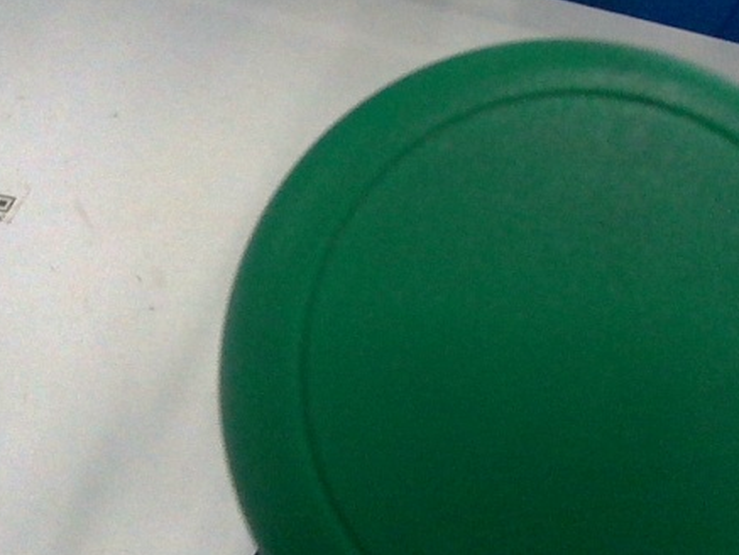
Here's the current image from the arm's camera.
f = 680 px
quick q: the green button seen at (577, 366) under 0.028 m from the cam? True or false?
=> False.
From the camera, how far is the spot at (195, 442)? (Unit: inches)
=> 9.4 in.
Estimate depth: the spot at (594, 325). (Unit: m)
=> 0.062 m.
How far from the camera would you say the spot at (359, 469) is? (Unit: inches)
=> 2.4 in.
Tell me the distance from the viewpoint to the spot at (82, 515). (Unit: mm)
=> 223 mm.
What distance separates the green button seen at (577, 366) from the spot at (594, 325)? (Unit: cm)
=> 0.4 cm.
